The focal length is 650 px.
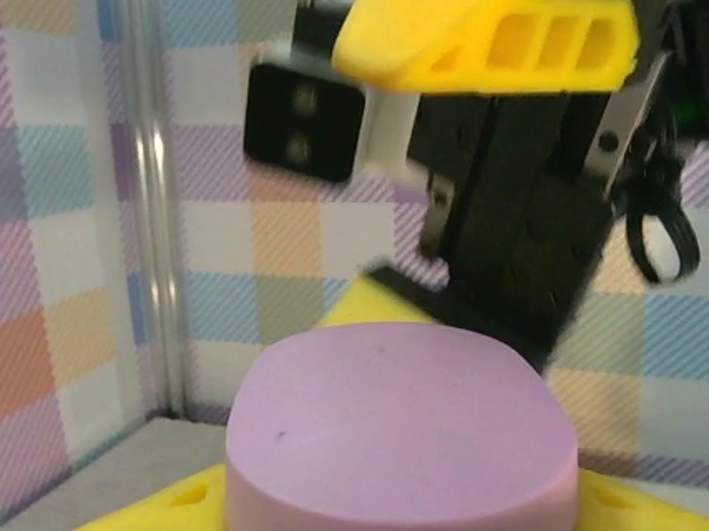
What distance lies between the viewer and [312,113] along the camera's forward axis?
215 mm

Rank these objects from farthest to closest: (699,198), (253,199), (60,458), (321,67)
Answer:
(253,199) → (60,458) → (699,198) → (321,67)

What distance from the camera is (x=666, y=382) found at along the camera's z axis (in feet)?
2.14

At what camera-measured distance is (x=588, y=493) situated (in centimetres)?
7.6

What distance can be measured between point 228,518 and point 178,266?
2.530 ft

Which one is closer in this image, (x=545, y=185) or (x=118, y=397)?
(x=545, y=185)

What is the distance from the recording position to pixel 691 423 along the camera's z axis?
2.136 feet

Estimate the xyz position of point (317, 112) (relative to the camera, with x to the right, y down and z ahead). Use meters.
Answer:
(-0.012, -0.050, 0.214)

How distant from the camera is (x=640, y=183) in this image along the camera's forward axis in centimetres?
18.9

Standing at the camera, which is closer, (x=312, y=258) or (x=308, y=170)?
(x=308, y=170)

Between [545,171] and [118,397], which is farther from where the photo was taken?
[118,397]

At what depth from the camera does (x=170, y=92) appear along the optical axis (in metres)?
0.77

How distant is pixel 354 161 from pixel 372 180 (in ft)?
1.64

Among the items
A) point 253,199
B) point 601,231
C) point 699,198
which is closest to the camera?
point 601,231

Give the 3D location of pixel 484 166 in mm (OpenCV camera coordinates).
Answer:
(39, -29, 191)

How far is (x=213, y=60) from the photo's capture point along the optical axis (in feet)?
2.45

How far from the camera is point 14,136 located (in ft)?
2.05

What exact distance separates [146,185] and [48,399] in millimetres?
260

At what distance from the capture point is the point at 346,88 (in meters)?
0.21

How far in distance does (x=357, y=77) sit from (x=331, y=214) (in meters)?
0.63

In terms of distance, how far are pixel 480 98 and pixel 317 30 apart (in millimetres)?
64

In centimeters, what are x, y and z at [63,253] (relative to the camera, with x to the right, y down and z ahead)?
(-29.9, -1.3, 69.1)

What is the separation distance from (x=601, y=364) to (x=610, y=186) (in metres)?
0.55
